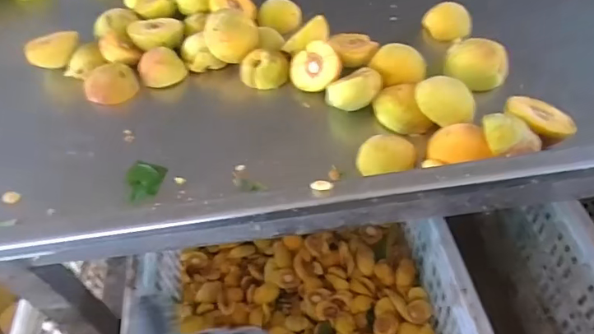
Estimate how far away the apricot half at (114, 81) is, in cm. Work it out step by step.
Edge pixels: (82, 84), (139, 84)
Actual size ~ 6.6 cm
Size in pixels = 139 - 82 = 57 px
Focal length ~ 480 px
Distance = focal length * actual size / size in pixels = 480 * 6.6 / 57 = 55.6 cm
